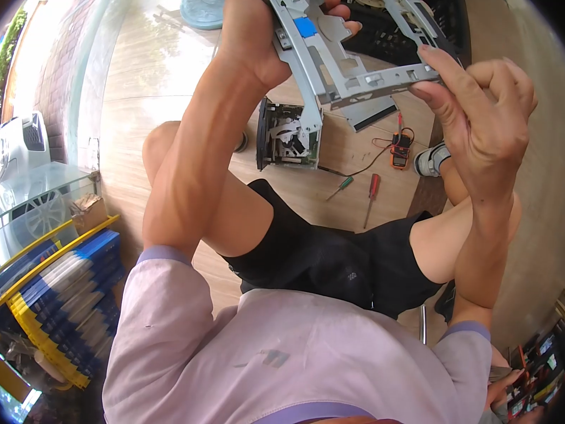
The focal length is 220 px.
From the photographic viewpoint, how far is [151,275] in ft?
0.64

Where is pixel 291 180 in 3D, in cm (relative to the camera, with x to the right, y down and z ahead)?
(3.0, -10.4, 70.4)

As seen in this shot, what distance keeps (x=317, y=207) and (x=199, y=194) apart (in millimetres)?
567

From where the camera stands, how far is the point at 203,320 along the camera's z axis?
21.7cm

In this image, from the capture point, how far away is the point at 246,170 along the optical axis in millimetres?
703

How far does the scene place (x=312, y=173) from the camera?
692 mm

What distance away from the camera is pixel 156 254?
0.22 meters

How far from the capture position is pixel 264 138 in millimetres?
597

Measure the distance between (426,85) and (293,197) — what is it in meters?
0.63

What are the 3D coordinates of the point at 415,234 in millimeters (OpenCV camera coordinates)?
(248, 39, 348)

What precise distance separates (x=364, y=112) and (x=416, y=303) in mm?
553

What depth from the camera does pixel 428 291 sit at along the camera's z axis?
0.38 m

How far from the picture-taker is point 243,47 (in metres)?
0.13

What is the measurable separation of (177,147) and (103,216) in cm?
99.6

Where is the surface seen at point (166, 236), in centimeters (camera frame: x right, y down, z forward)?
(-13.2, 2.8, 22.1)

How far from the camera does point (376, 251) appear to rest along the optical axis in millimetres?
405
